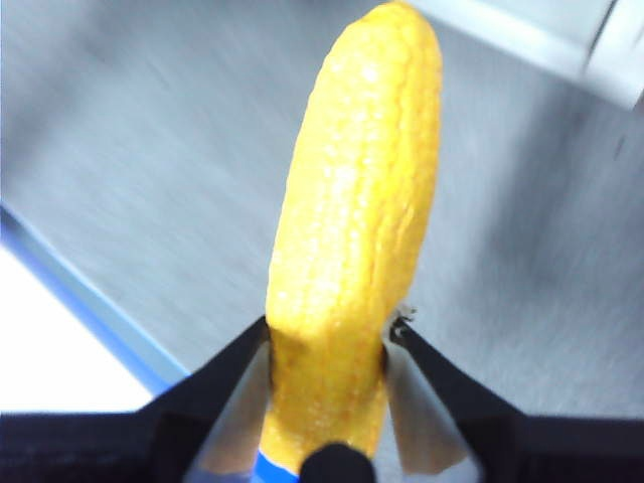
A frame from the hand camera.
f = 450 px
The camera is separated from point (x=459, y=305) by 0.27m.
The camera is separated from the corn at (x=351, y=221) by 0.10m.
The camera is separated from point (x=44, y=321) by 0.35m.
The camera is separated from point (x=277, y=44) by 0.32m.
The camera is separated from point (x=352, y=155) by 0.10m.
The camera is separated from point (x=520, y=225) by 0.26m.
